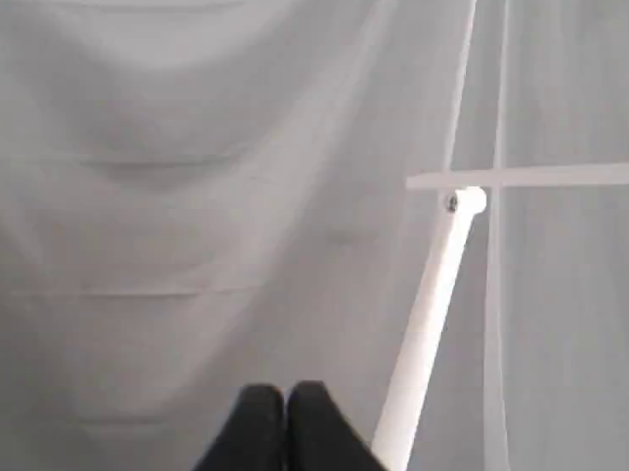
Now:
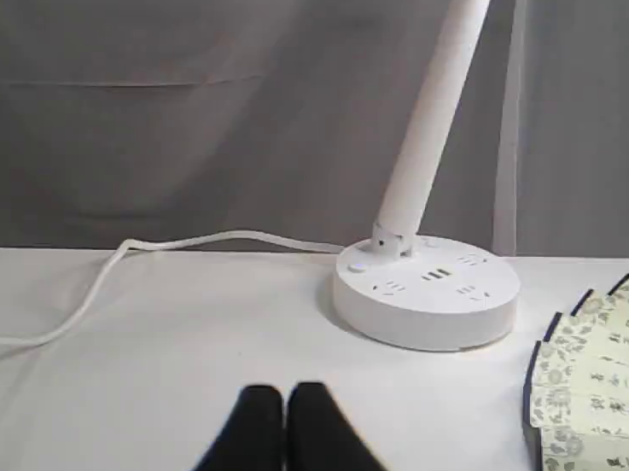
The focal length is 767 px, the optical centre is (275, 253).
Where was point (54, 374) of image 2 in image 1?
out of view
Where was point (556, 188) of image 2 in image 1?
[542, 401]
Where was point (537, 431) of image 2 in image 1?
out of view
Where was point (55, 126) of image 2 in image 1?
[63, 333]
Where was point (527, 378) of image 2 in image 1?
out of view
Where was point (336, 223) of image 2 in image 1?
hidden
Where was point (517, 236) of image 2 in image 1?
[507, 448]
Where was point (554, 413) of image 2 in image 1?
out of view
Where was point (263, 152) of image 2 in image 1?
[260, 358]
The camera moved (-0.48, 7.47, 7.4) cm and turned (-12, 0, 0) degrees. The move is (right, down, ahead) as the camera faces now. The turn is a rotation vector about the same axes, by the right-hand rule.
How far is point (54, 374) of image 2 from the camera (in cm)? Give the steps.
Same point in image 1: out of view, so can't triangulate
Estimated depth: about 51.7 cm
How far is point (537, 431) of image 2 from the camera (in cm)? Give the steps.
Same point in image 1: out of view, so can't triangulate
Estimated depth: about 46.0 cm
